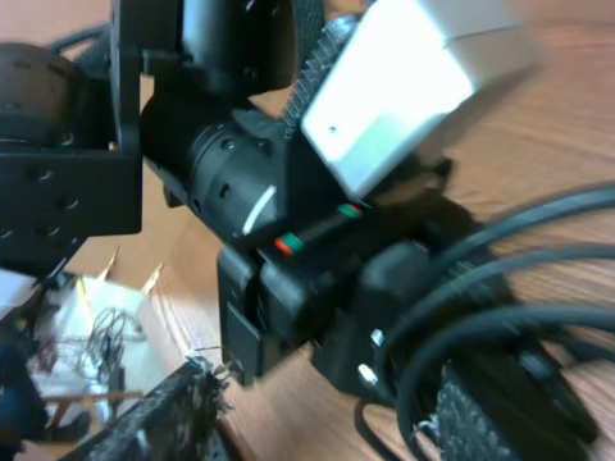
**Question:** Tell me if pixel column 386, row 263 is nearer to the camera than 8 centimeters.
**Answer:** no

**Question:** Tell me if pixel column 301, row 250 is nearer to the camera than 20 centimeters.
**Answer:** yes

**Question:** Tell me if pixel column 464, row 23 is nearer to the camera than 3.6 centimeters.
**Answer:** no

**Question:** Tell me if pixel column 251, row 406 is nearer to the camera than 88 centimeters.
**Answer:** yes

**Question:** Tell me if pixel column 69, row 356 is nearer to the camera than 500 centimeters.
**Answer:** yes

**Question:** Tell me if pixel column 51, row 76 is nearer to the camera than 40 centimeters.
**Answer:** yes

